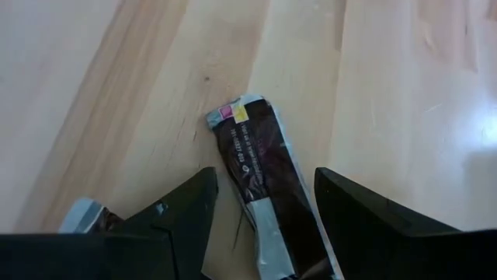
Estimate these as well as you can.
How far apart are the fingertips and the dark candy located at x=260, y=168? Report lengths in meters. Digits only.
0.014
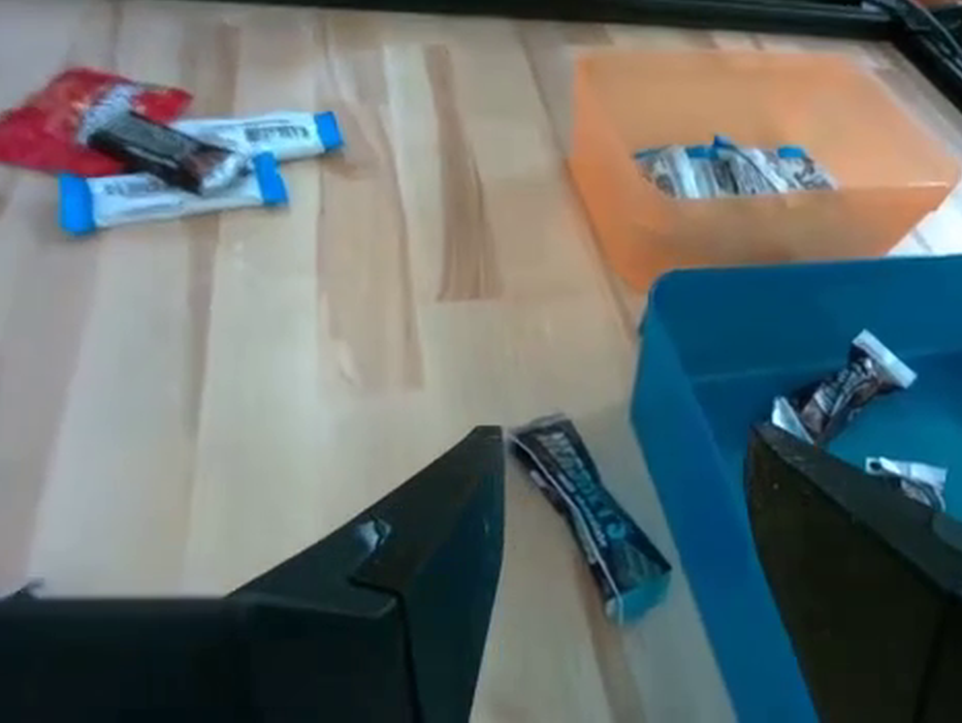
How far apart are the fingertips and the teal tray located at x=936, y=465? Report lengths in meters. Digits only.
0.254
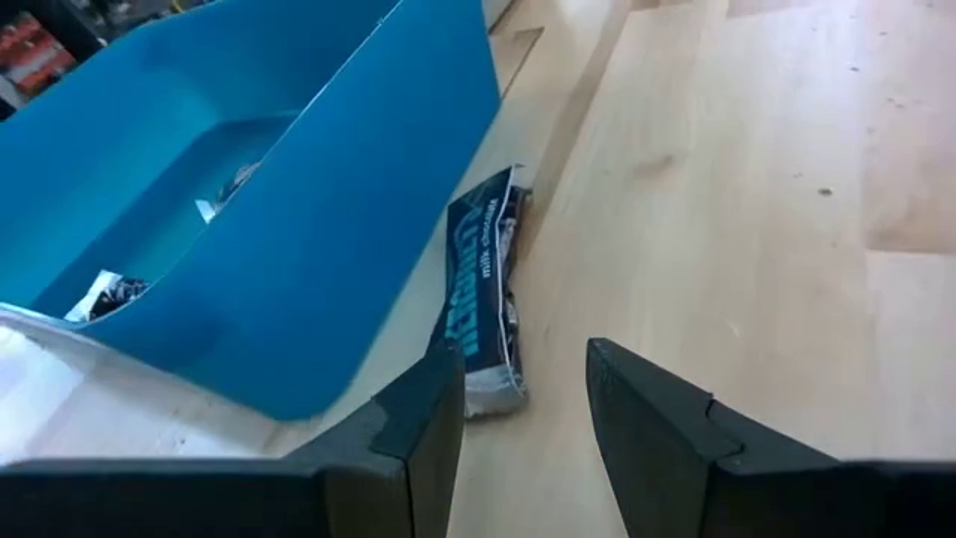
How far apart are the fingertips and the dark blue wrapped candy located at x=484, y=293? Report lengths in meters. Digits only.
0.028
